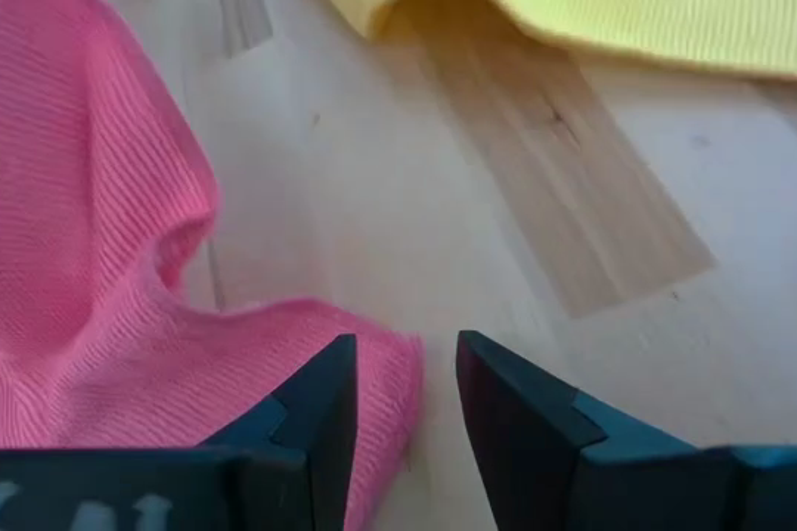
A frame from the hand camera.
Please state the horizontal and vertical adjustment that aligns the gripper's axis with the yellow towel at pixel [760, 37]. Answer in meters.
The alignment correction needed for the yellow towel at pixel [760, 37] in gripper coordinates is 0.099 m to the right and 0.071 m up.
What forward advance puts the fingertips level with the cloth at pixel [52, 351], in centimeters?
About 2.5 cm.
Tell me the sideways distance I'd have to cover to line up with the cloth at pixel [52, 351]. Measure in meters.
0.100 m to the left to line up with the cloth at pixel [52, 351].
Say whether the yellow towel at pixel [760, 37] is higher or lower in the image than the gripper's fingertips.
The yellow towel at pixel [760, 37] is higher in the image.
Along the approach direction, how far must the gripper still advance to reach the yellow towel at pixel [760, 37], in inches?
Approx. 1.8 in.
